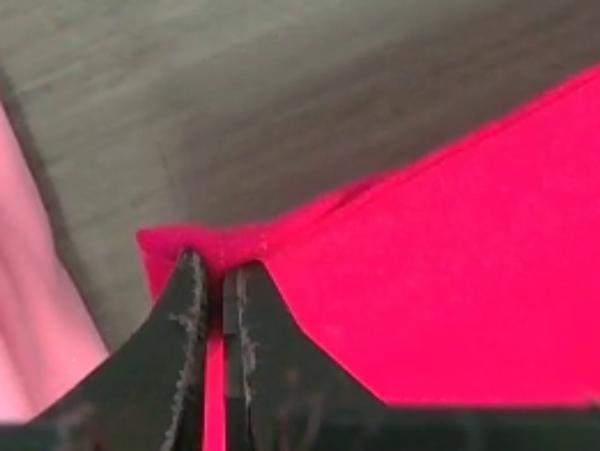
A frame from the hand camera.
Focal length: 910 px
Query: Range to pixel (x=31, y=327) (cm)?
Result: Roughly 21.2 centimeters.
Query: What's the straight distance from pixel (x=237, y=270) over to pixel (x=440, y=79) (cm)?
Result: Roughly 11.3 centimeters.
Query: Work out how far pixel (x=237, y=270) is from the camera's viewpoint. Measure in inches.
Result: Roughly 5.7 inches.
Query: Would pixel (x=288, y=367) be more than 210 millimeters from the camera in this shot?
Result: No.
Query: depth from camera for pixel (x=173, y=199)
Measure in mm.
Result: Roughly 235 millimeters.
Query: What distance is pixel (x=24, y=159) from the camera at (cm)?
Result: Roughly 22.5 centimeters.
